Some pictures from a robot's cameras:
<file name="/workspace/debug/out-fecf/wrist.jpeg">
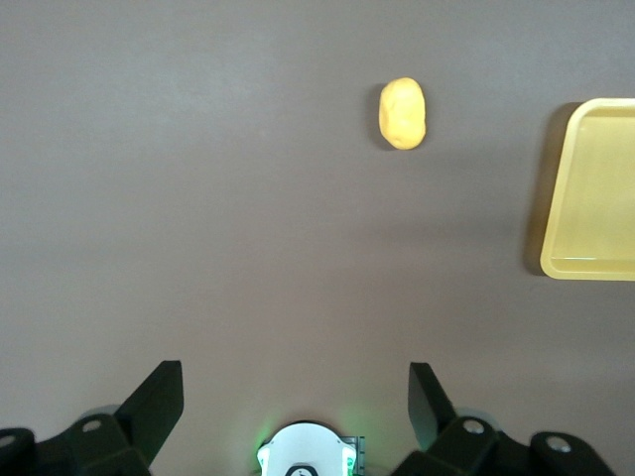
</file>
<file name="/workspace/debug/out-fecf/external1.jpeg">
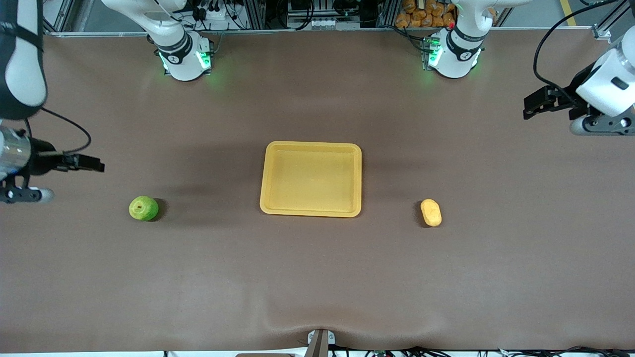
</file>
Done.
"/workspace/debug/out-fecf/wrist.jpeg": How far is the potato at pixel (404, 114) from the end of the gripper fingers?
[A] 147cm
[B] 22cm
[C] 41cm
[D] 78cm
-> C
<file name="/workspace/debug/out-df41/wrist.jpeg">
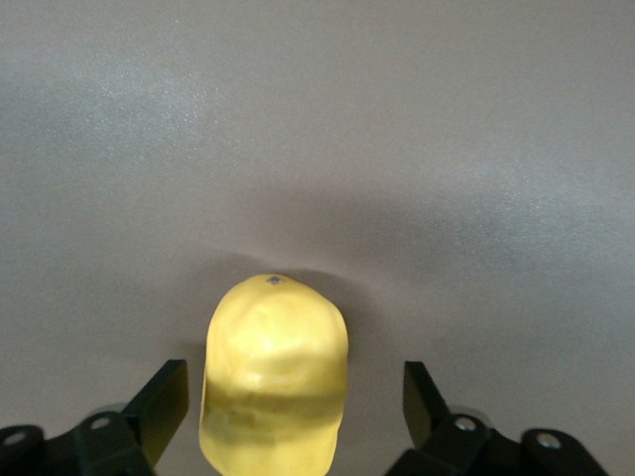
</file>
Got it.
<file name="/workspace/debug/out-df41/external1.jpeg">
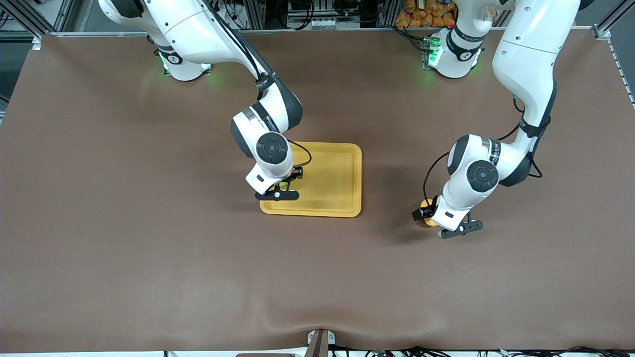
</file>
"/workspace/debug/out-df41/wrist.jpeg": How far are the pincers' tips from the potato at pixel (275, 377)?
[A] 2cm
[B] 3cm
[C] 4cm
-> C
